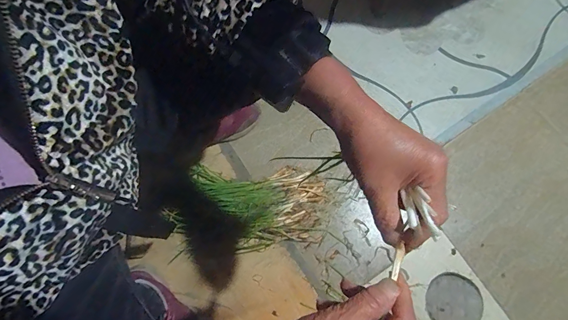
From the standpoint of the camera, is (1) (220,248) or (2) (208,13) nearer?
(2) (208,13)

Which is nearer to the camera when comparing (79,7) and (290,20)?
(79,7)

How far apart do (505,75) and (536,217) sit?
366 mm

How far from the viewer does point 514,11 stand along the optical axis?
2.996 ft

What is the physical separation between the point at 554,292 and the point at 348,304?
0.730 meters

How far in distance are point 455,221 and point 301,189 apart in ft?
1.187

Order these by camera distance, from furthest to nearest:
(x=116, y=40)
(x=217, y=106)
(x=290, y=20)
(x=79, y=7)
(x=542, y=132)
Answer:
1. (x=542, y=132)
2. (x=217, y=106)
3. (x=290, y=20)
4. (x=116, y=40)
5. (x=79, y=7)

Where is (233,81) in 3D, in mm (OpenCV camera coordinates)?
(-71, -111, 467)

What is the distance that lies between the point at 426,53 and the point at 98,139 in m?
0.844

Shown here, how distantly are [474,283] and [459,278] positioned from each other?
0.104ft

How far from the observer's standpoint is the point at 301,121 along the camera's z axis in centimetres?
79.8

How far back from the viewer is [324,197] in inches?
28.65

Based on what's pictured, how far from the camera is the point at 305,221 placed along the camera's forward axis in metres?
0.709

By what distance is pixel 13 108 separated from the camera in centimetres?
19.4

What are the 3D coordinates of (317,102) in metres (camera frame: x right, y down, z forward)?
(0.029, -0.050, 0.288)

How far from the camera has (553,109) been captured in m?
0.837

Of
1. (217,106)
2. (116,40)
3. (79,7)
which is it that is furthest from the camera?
(217,106)

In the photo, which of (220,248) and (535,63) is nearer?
(220,248)

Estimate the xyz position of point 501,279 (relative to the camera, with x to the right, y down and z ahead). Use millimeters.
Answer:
(472, 260, 720)

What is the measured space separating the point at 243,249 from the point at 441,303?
44.6 cm

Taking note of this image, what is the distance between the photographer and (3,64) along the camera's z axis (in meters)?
0.182

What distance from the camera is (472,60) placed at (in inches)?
34.23

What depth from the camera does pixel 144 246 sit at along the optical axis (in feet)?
2.332
